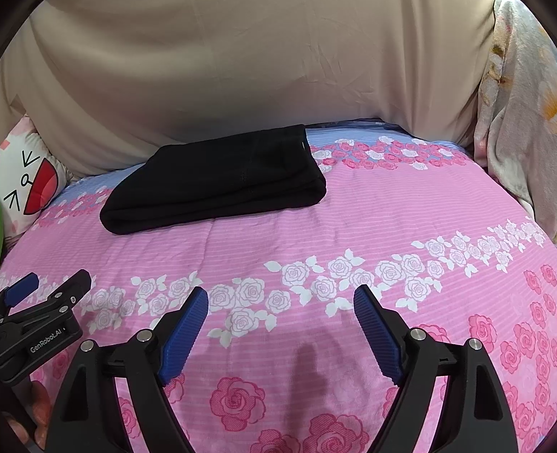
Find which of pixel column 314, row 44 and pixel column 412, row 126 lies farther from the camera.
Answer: Looks like pixel column 412, row 126.
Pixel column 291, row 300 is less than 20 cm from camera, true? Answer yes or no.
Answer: Yes
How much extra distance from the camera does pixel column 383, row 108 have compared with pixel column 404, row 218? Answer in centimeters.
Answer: Just about 18.9 cm.
